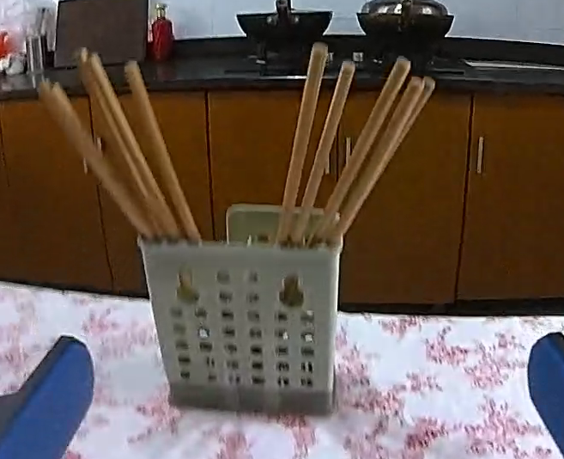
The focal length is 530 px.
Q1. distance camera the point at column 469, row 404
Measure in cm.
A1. It's about 38.6 cm away.

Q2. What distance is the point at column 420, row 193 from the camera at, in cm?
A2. Somewhere near 151.4 cm.

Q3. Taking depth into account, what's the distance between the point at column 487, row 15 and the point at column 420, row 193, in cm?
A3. That's roughly 85.3 cm.

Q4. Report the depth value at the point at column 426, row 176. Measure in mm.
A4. Estimated at 1492 mm.

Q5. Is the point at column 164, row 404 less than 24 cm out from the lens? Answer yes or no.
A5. no

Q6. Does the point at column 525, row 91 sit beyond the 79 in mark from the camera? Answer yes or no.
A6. no

